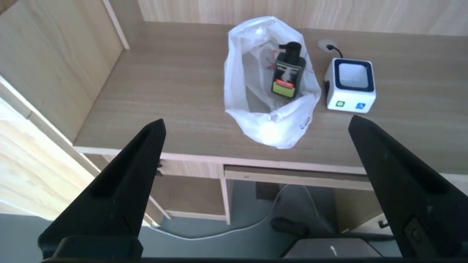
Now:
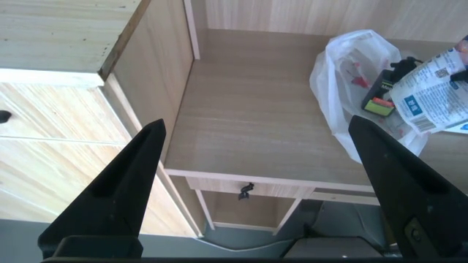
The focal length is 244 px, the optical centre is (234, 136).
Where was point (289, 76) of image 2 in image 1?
[211, 63]
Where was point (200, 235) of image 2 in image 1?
[155, 224]
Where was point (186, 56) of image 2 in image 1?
[111, 45]
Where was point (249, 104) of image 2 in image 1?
[166, 88]
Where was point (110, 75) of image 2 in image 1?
out of view
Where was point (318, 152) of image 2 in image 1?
[220, 130]
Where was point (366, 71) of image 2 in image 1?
hidden
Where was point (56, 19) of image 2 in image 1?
out of view
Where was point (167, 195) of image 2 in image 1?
[89, 175]
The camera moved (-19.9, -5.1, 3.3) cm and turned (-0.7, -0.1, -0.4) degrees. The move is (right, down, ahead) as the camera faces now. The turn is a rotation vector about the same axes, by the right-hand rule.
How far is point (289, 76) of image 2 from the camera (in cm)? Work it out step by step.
Match in image 1: (211, 63)
Lens distortion: small
Without the rotation = (211, 63) rotated by (0.7, 0.1, 0.4) degrees = (212, 60)
Parallax in x = 212 - 289 = -77 px
Pixels from centre = 212 - 234 = -22 px
Depth = (focal length * move right - pixels from centre * move ahead) / parallax = (244 * (-19.9) - (-22) * 3.3) / (-77) = (-4855.6 - (-72.6)) / (-77) = -4783 / (-77) = 62.1 cm
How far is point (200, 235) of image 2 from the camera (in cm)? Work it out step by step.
Match in image 1: (155, 224)
Lens distortion: small
Without the rotation = (155, 224) rotated by (0.7, 0.1, 0.4) degrees = (155, 220)
Parallax in x = 155 - 200 = -45 px
Pixels from centre = 155 - 234 = -79 px
Depth = (focal length * move right - pixels from centre * move ahead) / parallax = (244 * (-19.9) - (-79) * 3.3) / (-45) = (-4855.6 - (-260.7)) / (-45) = -4594.9 / (-45) = 102.1 cm
